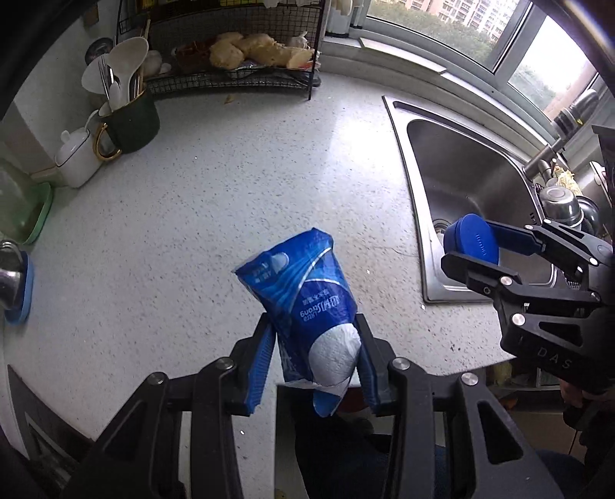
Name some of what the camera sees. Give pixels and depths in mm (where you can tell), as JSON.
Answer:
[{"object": "steel sink", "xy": [461, 180], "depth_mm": 486}, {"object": "black wire rack", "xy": [238, 77]}, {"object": "crumpled blue tissue packet", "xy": [303, 303], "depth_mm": 99}, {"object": "speckled white counter", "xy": [215, 200], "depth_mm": 229}, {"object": "white pot", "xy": [77, 157]}, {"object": "dark green utensil mug", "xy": [132, 121], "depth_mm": 206}]

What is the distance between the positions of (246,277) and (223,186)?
17.2 centimetres

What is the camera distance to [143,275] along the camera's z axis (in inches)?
7.53

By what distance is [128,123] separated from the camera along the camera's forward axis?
0.665ft

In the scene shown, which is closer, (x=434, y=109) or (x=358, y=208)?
(x=358, y=208)

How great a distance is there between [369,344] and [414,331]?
144 millimetres

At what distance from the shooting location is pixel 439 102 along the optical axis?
39.3 centimetres

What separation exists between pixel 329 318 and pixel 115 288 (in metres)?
0.226

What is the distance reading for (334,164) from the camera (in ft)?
0.874

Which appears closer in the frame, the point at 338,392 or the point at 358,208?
the point at 338,392

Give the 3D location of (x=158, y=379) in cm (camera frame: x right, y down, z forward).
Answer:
(-5.5, 4.5, 6.4)

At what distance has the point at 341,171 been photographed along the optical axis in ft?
0.864

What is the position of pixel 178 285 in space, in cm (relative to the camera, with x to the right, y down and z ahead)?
(-12.3, 2.7, 19.4)

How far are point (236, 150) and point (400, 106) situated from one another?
0.322 m

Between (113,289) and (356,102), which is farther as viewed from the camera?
(356,102)

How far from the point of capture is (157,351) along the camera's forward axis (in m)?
0.169

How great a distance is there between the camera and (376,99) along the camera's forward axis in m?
0.347

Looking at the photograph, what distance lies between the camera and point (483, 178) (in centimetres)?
46.1
